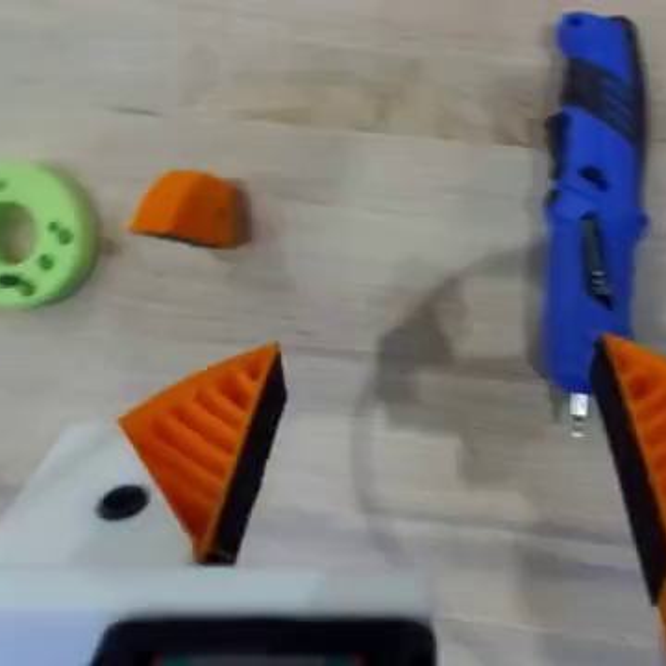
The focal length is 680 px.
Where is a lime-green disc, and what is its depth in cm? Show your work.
Location: (26, 283)
Opposite edges: (17, 161), (17, 308)
Span in the image = 308 - 161 = 147 px
Physical span ≈ 8.6 cm
Distance = focal length · physical span / span in the image = 680 · 8.6 / 147 = 39.8 cm
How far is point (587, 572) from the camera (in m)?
0.402
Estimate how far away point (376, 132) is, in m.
0.402
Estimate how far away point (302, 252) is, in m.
0.407
